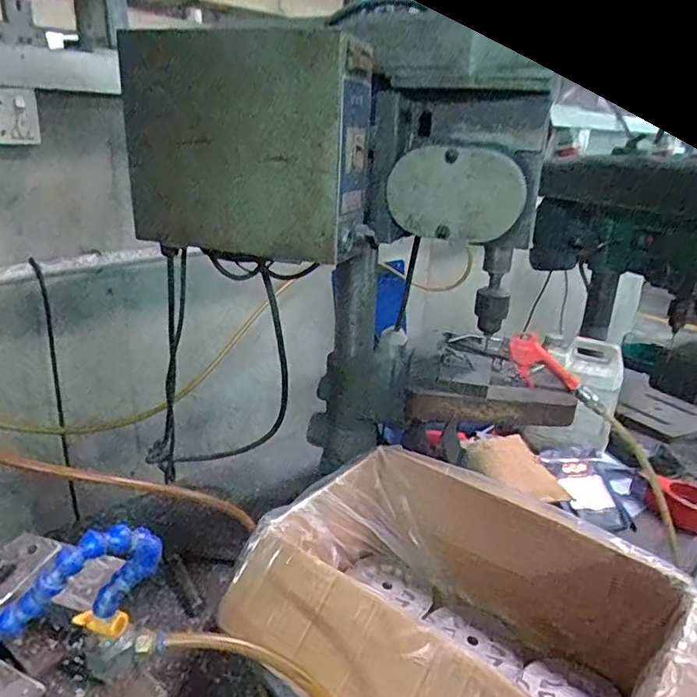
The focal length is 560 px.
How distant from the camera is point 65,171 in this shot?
99.0 centimetres

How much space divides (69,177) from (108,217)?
0.328ft

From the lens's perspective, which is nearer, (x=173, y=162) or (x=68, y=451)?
(x=173, y=162)

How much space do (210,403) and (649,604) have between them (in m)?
1.072

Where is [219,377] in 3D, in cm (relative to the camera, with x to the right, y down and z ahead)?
(-32.9, 7.4, 143.4)

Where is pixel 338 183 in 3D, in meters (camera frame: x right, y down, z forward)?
(-0.012, -0.200, 0.683)

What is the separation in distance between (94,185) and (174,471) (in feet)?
1.865

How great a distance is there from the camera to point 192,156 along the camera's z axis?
691 mm

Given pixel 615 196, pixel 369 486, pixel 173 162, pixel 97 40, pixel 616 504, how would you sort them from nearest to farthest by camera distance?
pixel 173 162, pixel 369 486, pixel 616 504, pixel 97 40, pixel 615 196

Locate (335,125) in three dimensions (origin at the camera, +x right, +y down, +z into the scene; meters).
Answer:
(-0.015, -0.259, 0.655)

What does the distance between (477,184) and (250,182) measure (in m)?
0.294

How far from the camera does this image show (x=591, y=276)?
150.9 centimetres

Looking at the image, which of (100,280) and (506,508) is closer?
(506,508)

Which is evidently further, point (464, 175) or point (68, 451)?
point (68, 451)

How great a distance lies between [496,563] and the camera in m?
0.810

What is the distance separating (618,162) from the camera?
135.3 cm

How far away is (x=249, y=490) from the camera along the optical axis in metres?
1.187

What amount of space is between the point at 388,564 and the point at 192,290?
0.777m

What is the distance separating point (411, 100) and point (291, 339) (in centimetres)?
81.9

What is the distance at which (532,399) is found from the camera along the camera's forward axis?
0.850 m

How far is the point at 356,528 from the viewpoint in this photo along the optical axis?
837 mm

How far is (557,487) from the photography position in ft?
3.439

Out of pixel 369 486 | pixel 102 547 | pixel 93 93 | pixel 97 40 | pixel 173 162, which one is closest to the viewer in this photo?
pixel 102 547
